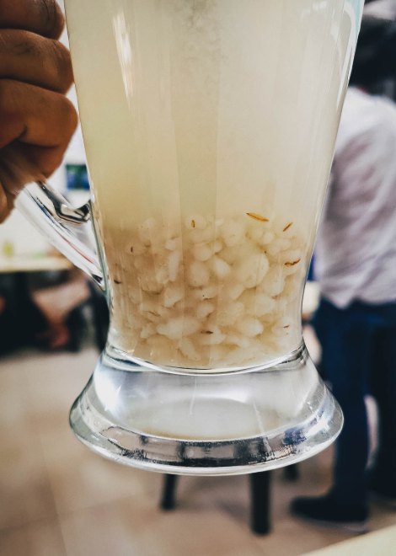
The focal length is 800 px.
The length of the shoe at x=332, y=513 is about 0.27 meters.
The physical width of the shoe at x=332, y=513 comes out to 0.10 meters.
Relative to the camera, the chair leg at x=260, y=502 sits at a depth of 2.70 meters.
